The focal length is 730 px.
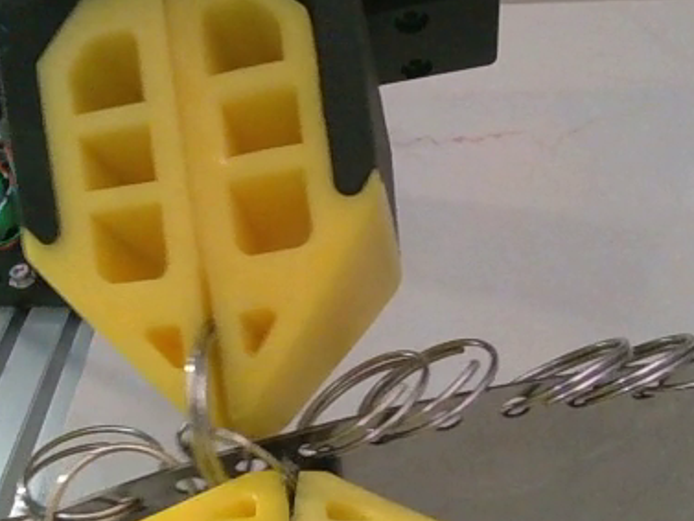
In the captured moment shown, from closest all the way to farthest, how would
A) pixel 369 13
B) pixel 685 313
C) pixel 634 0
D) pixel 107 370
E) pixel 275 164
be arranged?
pixel 275 164
pixel 369 13
pixel 107 370
pixel 685 313
pixel 634 0

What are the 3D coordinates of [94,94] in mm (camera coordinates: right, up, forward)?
(-36, 23, 99)

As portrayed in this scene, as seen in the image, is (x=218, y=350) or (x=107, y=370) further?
(x=107, y=370)

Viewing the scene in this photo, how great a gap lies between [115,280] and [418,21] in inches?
3.16

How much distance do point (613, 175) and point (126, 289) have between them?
1.272ft

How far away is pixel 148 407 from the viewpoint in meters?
0.314

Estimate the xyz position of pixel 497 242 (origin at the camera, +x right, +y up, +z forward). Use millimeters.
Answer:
(79, 10, 391)

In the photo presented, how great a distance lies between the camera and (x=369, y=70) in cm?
9.6

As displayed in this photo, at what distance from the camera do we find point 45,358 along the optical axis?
13.26 inches

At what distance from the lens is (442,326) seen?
1.142 feet

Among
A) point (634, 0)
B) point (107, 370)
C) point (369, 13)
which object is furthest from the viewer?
point (634, 0)

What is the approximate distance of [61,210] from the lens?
96 mm

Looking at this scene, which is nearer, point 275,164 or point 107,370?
point 275,164

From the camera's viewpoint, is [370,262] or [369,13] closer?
[370,262]

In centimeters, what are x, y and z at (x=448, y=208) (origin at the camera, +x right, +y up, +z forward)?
(5.6, 2.9, 41.3)

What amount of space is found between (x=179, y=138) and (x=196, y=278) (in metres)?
0.019

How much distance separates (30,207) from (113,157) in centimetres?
1.3

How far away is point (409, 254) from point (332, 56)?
296mm

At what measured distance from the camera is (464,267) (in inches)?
14.83

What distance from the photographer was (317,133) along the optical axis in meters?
0.093

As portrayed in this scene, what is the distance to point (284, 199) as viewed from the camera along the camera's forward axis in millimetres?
97

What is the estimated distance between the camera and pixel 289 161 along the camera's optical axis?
0.305 ft

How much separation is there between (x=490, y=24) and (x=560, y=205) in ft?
0.935
